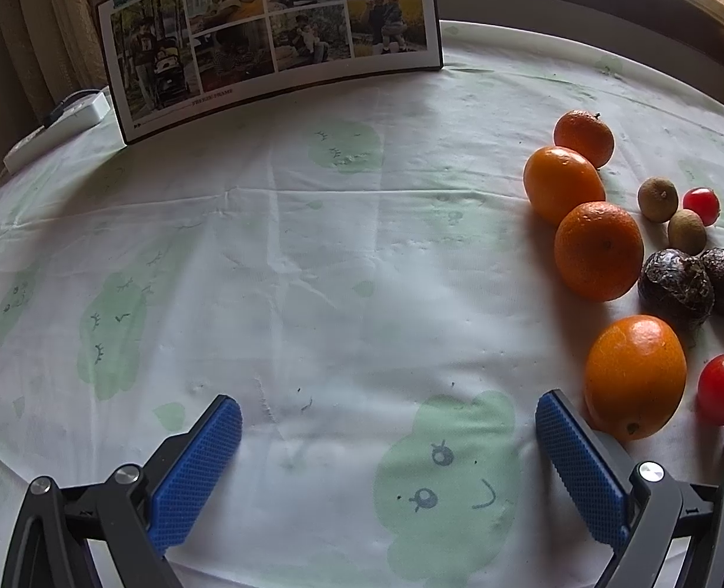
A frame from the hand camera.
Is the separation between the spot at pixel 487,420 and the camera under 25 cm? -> yes
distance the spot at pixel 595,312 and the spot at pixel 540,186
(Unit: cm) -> about 6 cm
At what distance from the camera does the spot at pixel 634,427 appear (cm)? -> about 8 cm
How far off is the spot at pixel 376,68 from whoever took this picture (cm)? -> about 27 cm
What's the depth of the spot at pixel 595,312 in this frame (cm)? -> about 13 cm
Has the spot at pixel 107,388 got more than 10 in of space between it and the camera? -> no
